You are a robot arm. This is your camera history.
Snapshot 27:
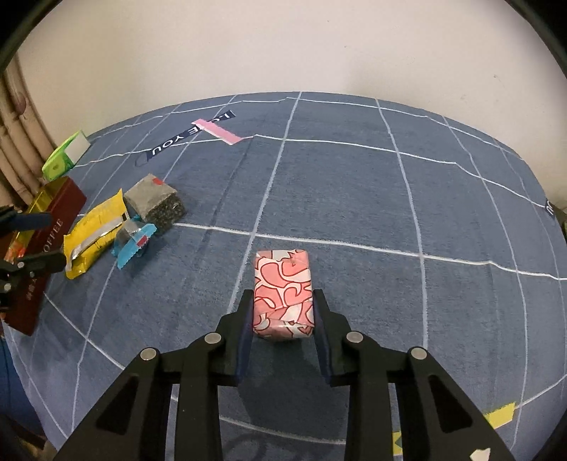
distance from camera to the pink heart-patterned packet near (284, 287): 11.0 centimetres
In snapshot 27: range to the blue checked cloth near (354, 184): 17.6 centimetres
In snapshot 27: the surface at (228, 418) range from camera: 9.1 centimetres
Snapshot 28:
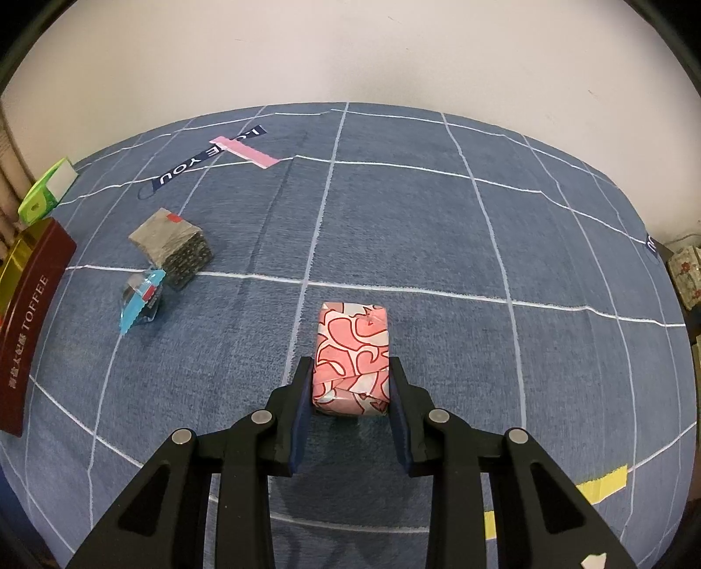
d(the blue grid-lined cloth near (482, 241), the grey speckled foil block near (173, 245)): 20.0 centimetres
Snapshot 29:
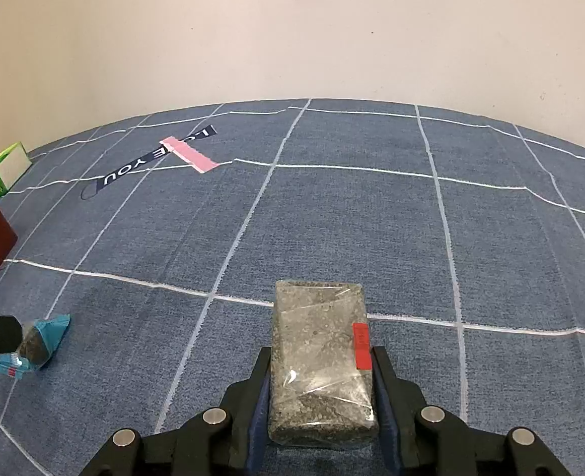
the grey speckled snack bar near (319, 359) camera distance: 9.7 centimetres
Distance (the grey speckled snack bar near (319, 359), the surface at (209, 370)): 5.8 centimetres
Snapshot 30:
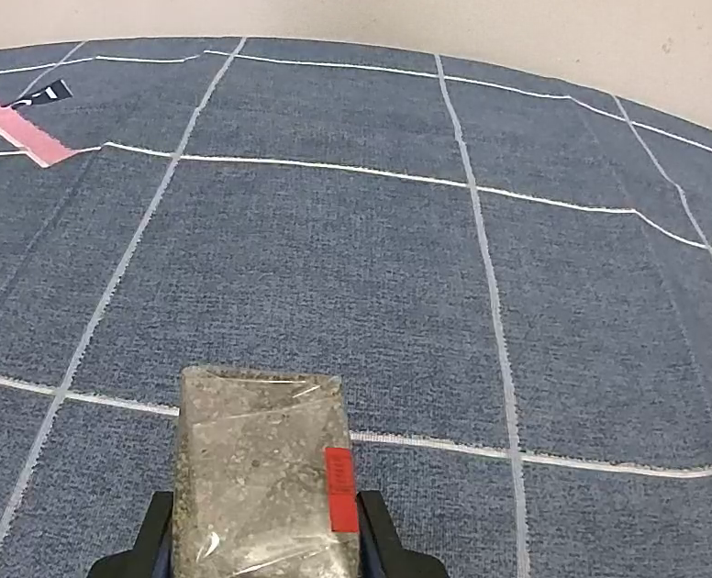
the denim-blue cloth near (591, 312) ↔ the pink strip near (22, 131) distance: 27.0 centimetres
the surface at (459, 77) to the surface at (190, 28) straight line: 18.1 centimetres
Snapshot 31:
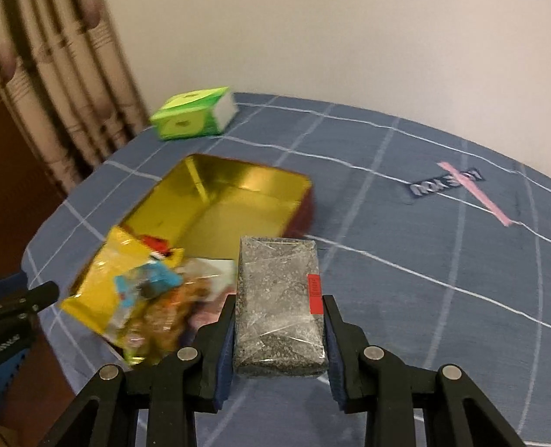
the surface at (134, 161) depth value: 44.9 centimetres
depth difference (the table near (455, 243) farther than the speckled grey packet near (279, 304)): 13.8 centimetres
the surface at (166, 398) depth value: 5.5 centimetres
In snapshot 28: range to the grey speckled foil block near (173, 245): 13.4 centimetres
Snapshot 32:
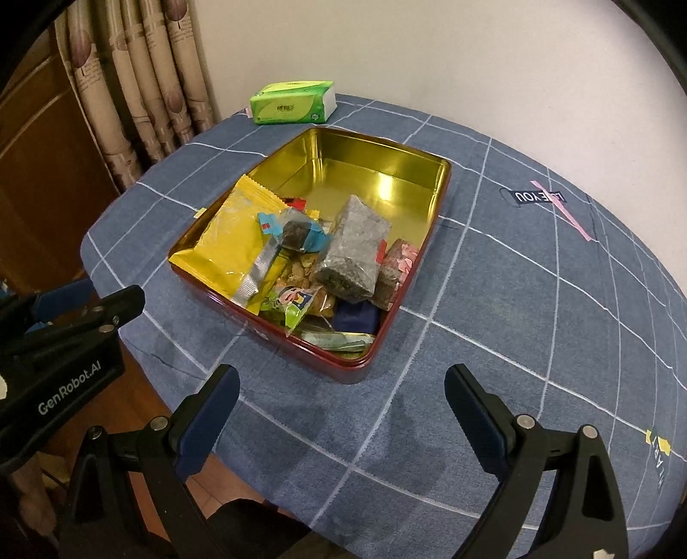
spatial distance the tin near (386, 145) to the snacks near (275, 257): 18.6 centimetres
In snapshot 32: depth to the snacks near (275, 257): 18.6 centimetres
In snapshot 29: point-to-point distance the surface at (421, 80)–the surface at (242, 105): 21.7 centimetres
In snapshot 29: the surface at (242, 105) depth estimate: 36.7 centimetres
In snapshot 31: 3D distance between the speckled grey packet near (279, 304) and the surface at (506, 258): 27.7 centimetres
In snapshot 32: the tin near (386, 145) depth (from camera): 26.2 centimetres
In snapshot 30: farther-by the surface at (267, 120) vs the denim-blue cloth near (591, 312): 7.3 centimetres
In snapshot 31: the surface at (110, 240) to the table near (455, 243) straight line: 35.2 centimetres
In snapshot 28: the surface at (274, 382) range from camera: 12.4 centimetres
